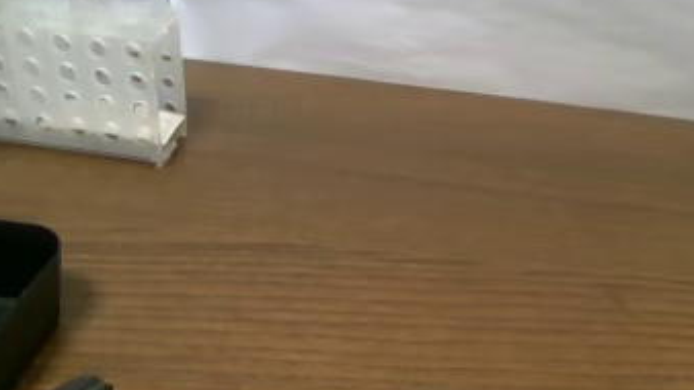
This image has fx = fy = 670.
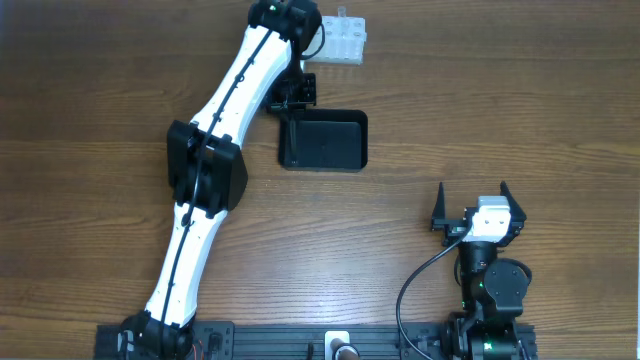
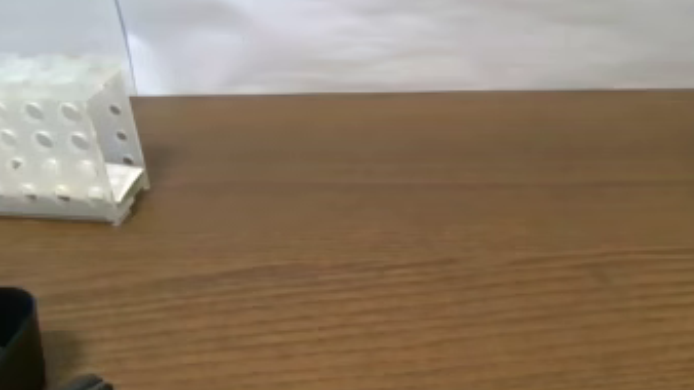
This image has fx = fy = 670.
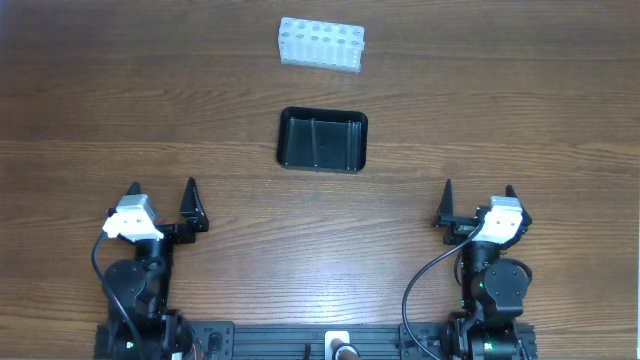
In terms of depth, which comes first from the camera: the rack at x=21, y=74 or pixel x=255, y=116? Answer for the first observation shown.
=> The rack at x=21, y=74.
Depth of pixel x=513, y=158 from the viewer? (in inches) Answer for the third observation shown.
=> 20.2 inches.
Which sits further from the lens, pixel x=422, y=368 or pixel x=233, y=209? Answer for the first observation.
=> Pixel x=233, y=209.
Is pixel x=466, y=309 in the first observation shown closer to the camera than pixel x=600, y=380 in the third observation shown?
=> No.
